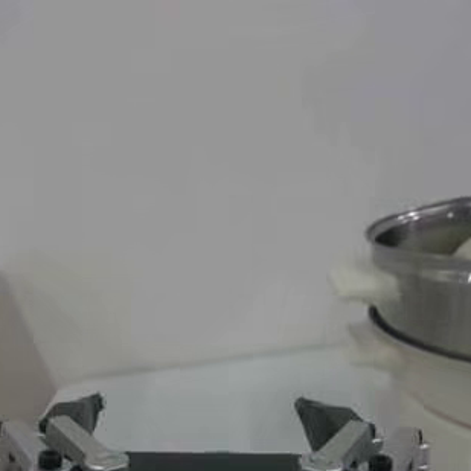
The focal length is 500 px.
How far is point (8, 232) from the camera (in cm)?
75.6
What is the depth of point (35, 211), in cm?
74.5
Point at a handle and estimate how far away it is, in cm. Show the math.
Location: (365, 285)
Opposite edges: (333, 283), (397, 283)
Apparent span = 397 - 333 = 64 px
Actual span ~ 5.0 cm
Distance = focal length * actual span / apparent span = 500 * 5.0 / 64 = 39.1 cm
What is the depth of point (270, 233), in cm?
72.7
